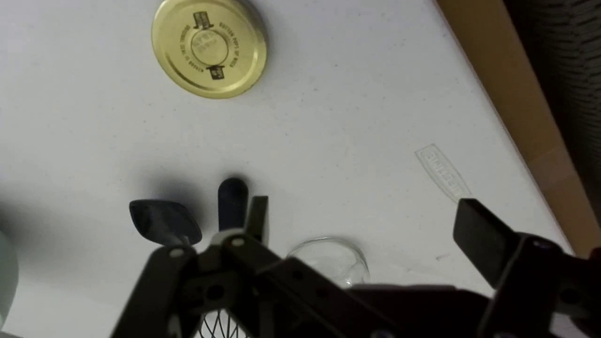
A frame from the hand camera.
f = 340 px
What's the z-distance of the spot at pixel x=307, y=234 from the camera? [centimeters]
33 cm.
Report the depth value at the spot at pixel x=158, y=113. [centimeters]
24 cm.
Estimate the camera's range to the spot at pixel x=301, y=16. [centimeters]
20 cm.
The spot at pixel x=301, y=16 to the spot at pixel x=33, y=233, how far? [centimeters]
31 cm.
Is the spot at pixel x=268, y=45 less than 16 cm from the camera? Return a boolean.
False
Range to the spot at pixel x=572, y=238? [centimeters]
39 cm.
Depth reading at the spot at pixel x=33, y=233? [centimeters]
32 cm.
